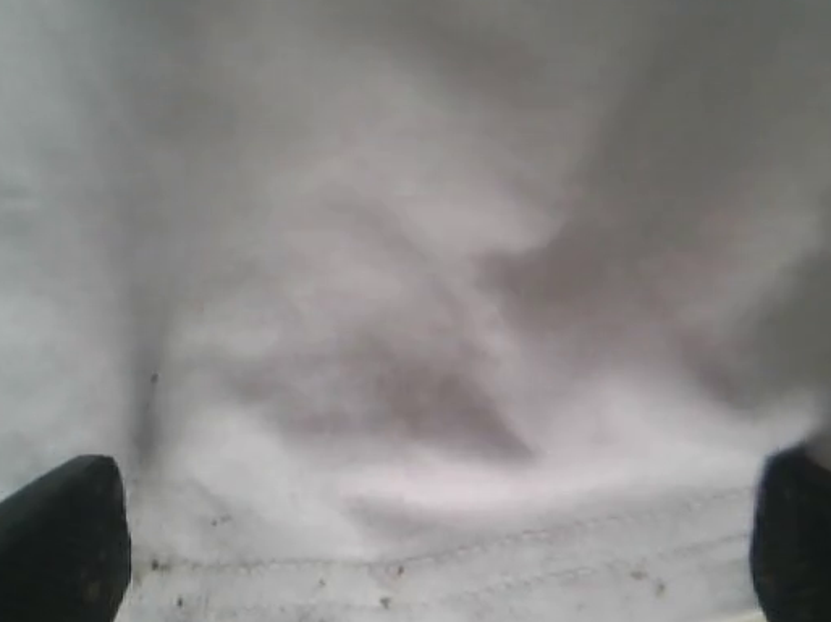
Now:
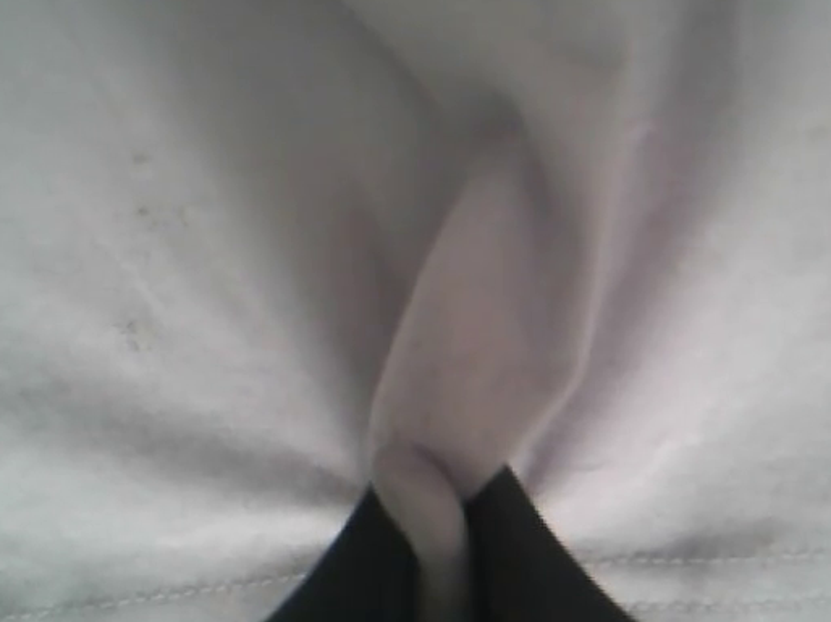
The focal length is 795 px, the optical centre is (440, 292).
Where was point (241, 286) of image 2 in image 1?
[74, 289]
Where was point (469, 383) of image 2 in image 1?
[236, 397]
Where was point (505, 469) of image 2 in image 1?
moved
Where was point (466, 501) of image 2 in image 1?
on the gripper
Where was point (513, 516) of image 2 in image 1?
on the gripper
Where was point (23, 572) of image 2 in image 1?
out of view
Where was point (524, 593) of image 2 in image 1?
on the gripper
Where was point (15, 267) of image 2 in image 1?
out of view
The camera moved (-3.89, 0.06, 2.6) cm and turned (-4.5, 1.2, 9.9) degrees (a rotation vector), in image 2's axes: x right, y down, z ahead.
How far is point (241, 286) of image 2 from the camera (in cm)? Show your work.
Match in image 1: (74, 289)
Lens distortion: small
Corrected for the turn = (74, 289) rotated by (4.5, -1.2, -9.9) degrees = (53, 292)
Parallax in x = 53 - 241 = -188 px
Pixels from centre = 53 - 440 = -387 px
Depth = (focal length · move right - pixels from centre · move ahead) / parallax = (795 · (-3.89) - (-387) · 2.6) / (-188) = (-3092.55 - (-1006.2)) / (-188) = -2086.35 / (-188) = 11.1 cm
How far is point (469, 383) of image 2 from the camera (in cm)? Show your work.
Match in image 1: (236, 397)
Lens distortion: small
Corrected for the turn = (236, 397) rotated by (4.5, -1.2, -9.9) degrees = (236, 369)
Parallax in x = 236 - 469 = -233 px
Pixels from centre = 236 - 440 = -204 px
Depth = (focal length · move right - pixels from centre · move ahead) / parallax = (795 · (-3.89) - (-204) · 2.6) / (-233) = (-3092.55 - (-530.4)) / (-233) = -2562.15 / (-233) = 11.0 cm
